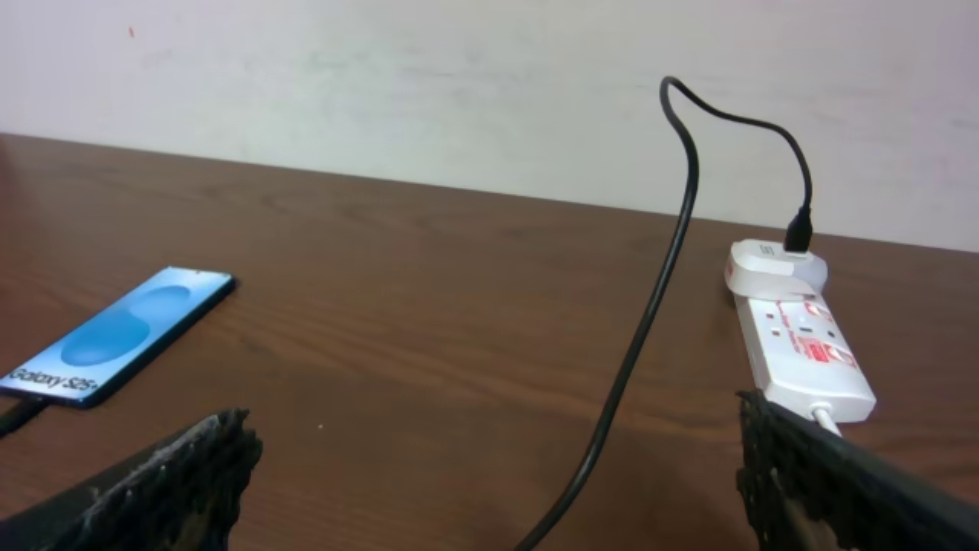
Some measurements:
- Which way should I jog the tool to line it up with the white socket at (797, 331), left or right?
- Right, as far as I can tell.
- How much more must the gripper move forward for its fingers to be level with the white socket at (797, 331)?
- About 9.3 in along the axis.
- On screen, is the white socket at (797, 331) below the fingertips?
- No.
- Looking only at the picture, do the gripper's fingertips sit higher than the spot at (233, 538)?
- Yes.
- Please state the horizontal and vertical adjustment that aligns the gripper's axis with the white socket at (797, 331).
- It's 8.8 in right and 4.5 in down in the gripper's frame.
